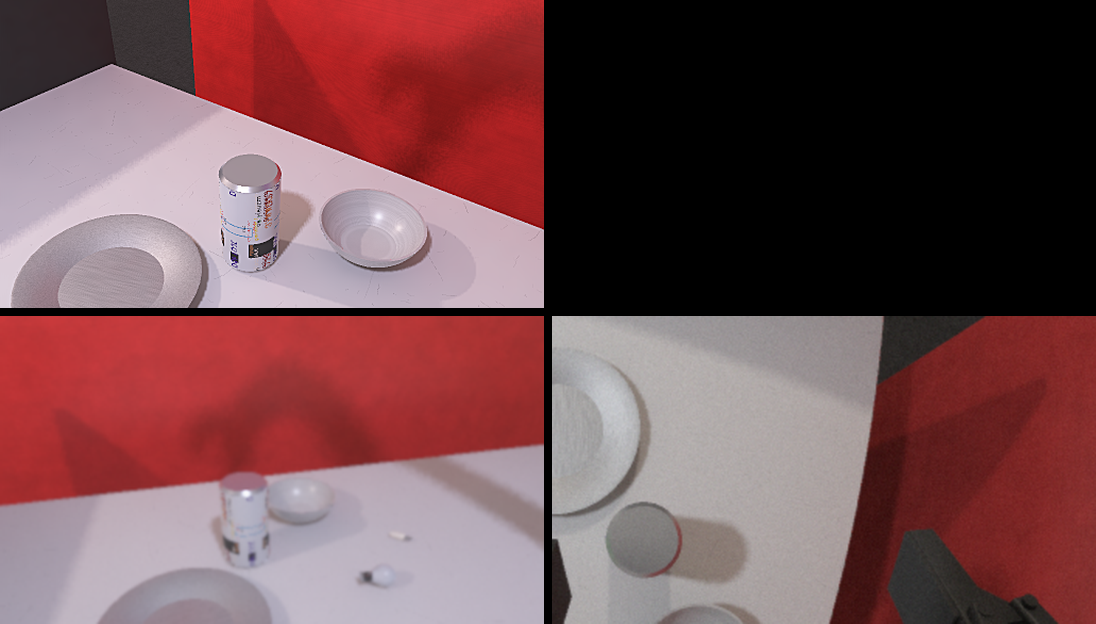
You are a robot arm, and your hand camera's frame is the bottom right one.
**Question:** From this vantage point, how far off is the can at [644, 539] in cm? Roughly is fine.
**Answer:** 34

**Question:** Find how much deeper the surface at [1018, 366] is than the surface at [724, 550] in this image. Report lengths in cm. Roughly is fine.
**Answer:** 22

**Question:** checking depth order, the surface at [1054, 321] or the surface at [615, 476] nearer the camera?
**Answer:** surface at [615, 476]

**Question:** how far is the surface at [1042, 366] from the surface at [619, 417] in real life
Report lengths in cm. Roughly is fine.
**Answer:** 64

**Question:** If you measured straight from the surface at [615, 476] to the surface at [1018, 366] with a ruler, what would you get in cm? Roughly is fine.
**Answer:** 66

**Question:** How far does the camera sit from the plate at [555, 431] in cm? Roughly is fine.
**Answer:** 42

**Question:** Work out how far the surface at [1042, 366] is from the camera's viewpoint. Report lengths in cm. Roughly is fine.
**Answer:** 66

**Question:** please estimate depth for the surface at [619, 417]
Report lengths in cm. Roughly is fine.
**Answer:** 45

